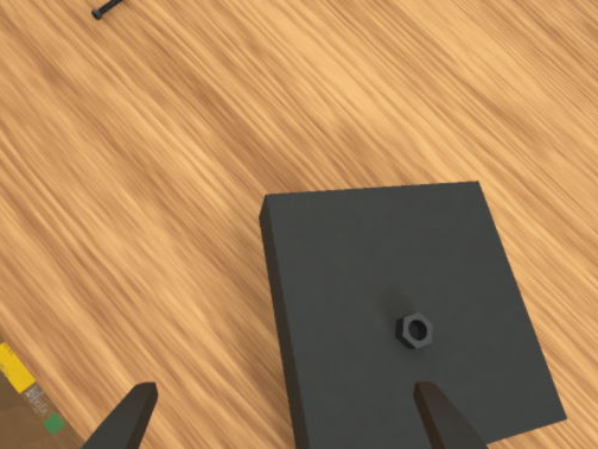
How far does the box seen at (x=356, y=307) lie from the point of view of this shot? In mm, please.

About 216 millimeters.

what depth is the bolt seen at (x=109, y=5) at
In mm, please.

About 307 millimeters.

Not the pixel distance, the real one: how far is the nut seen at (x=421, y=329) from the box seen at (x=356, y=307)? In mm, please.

About 43 millimeters.

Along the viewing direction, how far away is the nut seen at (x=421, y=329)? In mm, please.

About 215 millimeters.

